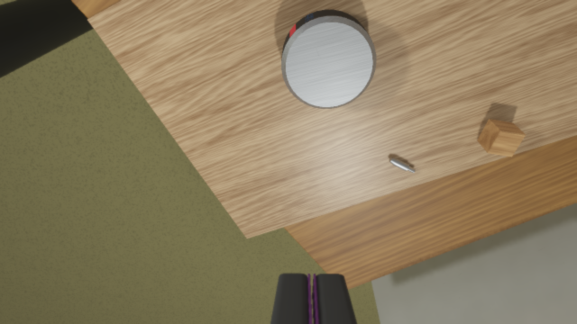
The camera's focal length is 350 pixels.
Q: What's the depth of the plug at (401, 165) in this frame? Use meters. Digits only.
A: 0.403
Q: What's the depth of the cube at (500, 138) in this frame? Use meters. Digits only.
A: 0.359
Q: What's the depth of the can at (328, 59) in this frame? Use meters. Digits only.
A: 0.308
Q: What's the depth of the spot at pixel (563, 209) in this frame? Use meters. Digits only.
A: 0.622
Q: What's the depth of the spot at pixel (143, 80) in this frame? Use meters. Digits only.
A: 0.358
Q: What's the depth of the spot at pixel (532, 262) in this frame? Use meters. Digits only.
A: 0.590
